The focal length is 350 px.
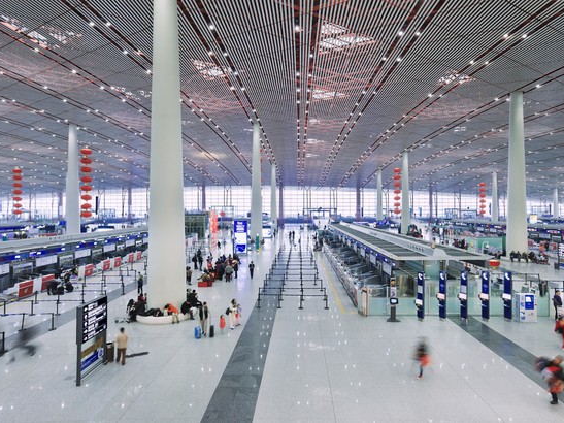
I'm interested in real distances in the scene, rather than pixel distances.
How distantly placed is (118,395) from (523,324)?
10953 millimetres

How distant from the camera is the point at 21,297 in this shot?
14.6 metres

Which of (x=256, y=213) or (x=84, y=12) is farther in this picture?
(x=256, y=213)

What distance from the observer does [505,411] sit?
5.54m

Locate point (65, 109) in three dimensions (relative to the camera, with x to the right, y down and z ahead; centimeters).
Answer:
(-1468, -691, 2412)

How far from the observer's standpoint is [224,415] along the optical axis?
5537 mm

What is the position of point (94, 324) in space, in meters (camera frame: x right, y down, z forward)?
(-4.01, 2.42, 7.57)

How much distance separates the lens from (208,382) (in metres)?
6.73

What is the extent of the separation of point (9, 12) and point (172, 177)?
8680 mm

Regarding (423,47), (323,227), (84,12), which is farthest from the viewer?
(323,227)

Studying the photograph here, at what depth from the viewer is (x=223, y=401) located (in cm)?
596

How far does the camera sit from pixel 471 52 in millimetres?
15591

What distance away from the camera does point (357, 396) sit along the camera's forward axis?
6069mm

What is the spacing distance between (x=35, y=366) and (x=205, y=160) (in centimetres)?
4174

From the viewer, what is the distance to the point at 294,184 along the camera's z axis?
255ft

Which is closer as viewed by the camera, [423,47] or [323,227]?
[423,47]

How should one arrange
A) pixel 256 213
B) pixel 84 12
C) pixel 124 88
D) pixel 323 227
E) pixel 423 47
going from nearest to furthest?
pixel 84 12
pixel 423 47
pixel 124 88
pixel 256 213
pixel 323 227

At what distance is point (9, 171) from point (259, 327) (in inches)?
2191

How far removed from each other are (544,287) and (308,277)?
1037 cm

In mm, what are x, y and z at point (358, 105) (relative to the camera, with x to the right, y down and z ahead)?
(5431, -7492, 24301)

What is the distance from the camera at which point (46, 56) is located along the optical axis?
16052mm

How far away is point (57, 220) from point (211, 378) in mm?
76511

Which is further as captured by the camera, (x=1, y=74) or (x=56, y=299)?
(x=1, y=74)
